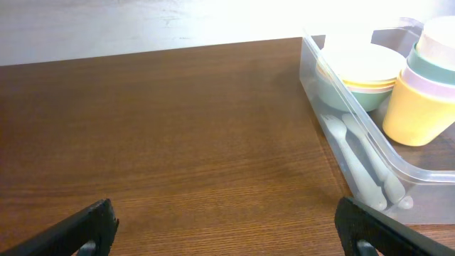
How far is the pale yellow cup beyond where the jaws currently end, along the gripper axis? The pale yellow cup: 171 millimeters.
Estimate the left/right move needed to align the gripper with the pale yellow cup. Around 220 millimeters to the right.
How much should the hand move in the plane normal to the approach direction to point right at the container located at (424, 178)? It's 139 millimeters to the right and 30 millimeters down.
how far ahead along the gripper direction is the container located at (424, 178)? Still 60 millimeters.
